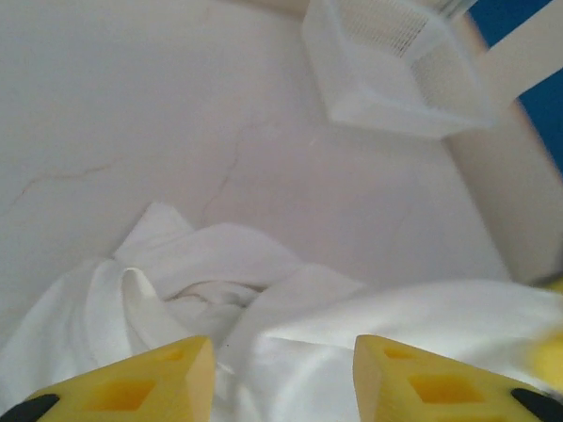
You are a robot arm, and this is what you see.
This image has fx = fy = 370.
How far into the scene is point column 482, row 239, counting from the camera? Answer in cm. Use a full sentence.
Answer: Measured from the camera, point column 482, row 239 is 66.9 centimetres away.
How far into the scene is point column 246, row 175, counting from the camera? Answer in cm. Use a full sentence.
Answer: Measured from the camera, point column 246, row 175 is 44.4 centimetres away.
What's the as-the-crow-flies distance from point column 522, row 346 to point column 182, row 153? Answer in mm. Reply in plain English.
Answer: Straight-line distance, point column 522, row 346 to point column 182, row 153: 353 millimetres.
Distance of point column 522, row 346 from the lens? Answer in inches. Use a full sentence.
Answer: In this image, the depth of point column 522, row 346 is roughly 6.0 inches.
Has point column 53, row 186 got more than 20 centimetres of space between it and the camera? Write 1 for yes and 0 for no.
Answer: 1
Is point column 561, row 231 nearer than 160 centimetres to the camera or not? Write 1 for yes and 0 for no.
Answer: 1
